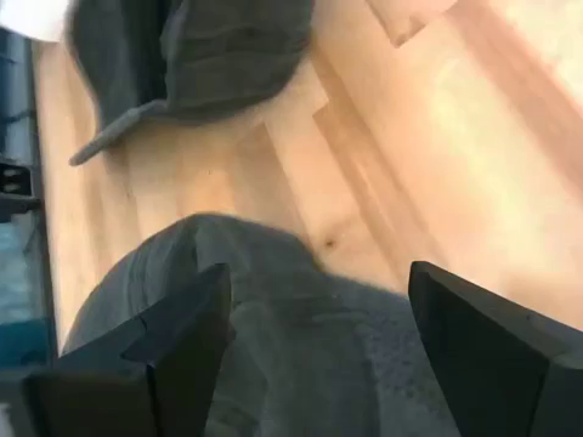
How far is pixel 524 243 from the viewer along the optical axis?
0.526 ft

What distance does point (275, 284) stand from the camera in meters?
0.191

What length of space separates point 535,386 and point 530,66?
154 mm

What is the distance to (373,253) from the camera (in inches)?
7.70

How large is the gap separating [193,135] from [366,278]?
6.71 inches

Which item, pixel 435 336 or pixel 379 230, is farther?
pixel 379 230

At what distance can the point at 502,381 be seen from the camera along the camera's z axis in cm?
6.8

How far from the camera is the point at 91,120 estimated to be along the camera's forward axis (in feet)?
1.260

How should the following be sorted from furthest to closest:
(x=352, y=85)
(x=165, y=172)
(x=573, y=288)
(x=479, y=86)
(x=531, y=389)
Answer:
(x=165, y=172), (x=352, y=85), (x=479, y=86), (x=573, y=288), (x=531, y=389)

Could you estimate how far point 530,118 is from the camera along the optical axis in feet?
0.541

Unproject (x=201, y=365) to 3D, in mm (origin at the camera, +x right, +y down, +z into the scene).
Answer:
(-18, 30, 80)

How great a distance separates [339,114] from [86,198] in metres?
0.267

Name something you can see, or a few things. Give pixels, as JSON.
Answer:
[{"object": "crown", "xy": [267, 302]}]

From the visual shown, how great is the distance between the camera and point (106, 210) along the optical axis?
34.5cm

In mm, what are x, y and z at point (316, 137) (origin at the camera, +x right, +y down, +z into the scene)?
(14, -46, 225)

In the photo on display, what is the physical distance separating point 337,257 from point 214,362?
125mm

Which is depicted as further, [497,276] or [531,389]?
[497,276]

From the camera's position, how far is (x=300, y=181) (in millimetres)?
228
